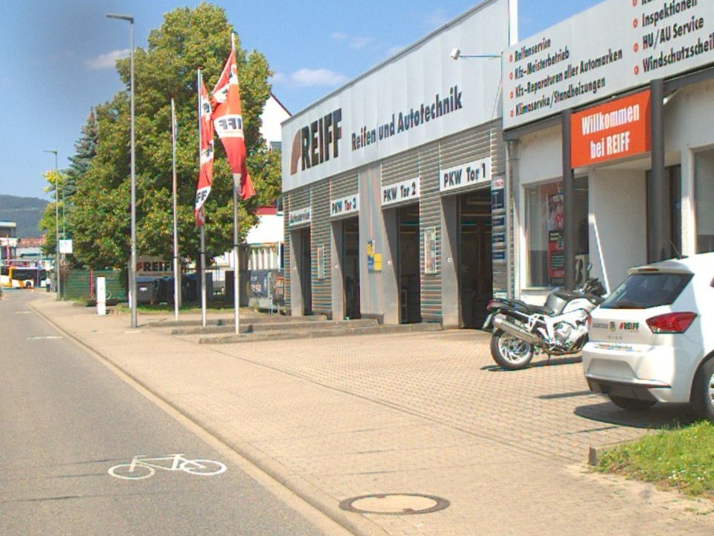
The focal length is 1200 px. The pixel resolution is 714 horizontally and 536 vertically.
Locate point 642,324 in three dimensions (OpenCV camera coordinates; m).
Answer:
(2.53, 0.47, 10.79)

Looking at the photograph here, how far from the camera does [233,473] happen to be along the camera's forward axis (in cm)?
967

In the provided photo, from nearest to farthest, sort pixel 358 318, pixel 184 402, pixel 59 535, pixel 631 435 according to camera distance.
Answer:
pixel 59 535 < pixel 631 435 < pixel 184 402 < pixel 358 318

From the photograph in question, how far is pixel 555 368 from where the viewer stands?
16407 millimetres

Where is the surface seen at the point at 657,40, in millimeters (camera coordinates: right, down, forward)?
(4636, -3347, 18847)

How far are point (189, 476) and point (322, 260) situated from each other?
29535 millimetres

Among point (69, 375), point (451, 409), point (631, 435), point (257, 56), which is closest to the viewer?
point (631, 435)

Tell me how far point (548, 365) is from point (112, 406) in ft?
19.9

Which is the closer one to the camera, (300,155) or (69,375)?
(69,375)

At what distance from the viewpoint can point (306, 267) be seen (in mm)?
43462

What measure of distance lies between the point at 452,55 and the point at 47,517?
21128mm

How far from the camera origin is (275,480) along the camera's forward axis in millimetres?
9287

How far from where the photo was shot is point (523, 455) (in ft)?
32.3

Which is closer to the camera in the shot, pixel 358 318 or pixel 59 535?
pixel 59 535

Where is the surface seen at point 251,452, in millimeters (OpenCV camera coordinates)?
(-943, 1568, 10676)

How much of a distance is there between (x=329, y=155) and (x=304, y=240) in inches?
244

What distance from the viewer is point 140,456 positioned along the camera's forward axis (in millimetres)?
10593

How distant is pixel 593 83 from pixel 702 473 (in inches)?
536

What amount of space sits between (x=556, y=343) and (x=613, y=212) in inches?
211

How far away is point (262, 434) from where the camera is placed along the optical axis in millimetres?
11591

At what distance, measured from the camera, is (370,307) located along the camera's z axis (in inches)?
1339

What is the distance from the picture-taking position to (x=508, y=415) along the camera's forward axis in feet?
40.2

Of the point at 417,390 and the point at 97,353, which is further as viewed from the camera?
the point at 97,353
